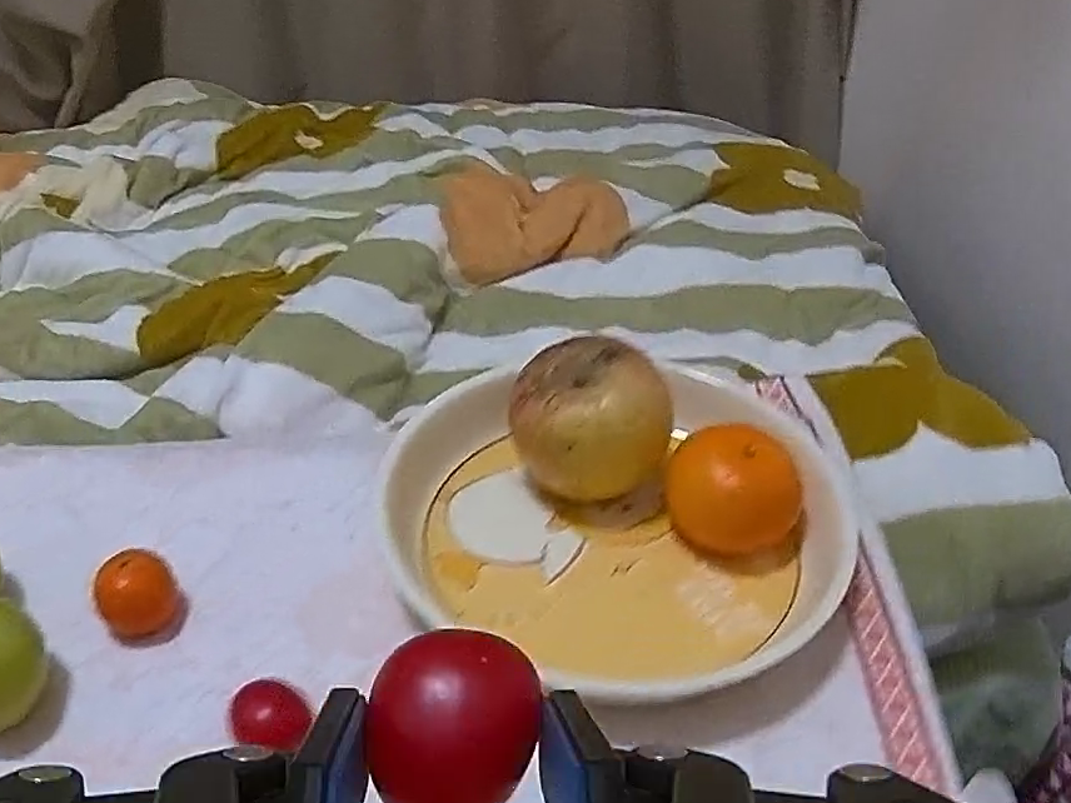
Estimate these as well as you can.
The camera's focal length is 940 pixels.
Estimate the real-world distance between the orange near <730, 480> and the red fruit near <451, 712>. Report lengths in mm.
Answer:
About 263 mm
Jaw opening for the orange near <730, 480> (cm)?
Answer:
About 5.6 cm
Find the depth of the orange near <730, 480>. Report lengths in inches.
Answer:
About 14.3 in
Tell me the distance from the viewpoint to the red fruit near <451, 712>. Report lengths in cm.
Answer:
About 12.9 cm
